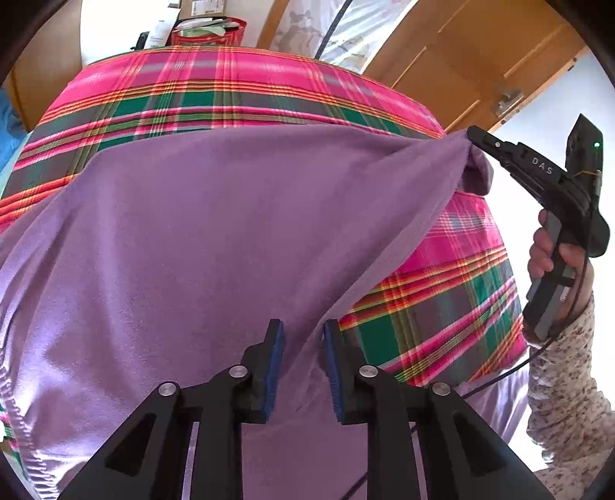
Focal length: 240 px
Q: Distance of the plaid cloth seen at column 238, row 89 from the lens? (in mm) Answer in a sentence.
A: The camera sees the plaid cloth seen at column 238, row 89 at a depth of 214 millimetres.
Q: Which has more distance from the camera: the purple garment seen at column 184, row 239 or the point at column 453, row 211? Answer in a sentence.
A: For the point at column 453, row 211 versus the purple garment seen at column 184, row 239, the deeper object is the point at column 453, row 211.
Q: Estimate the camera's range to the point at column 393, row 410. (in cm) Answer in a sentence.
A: The z-distance from the camera to the point at column 393, row 410 is 5.8 centimetres.
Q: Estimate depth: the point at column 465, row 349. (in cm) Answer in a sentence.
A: The estimated depth of the point at column 465, row 349 from the camera is 21.4 centimetres.
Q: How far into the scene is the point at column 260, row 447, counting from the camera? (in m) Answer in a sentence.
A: Relative to the camera, the point at column 260, row 447 sits at a depth of 0.109 metres.
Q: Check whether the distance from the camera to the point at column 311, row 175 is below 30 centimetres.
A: Yes.
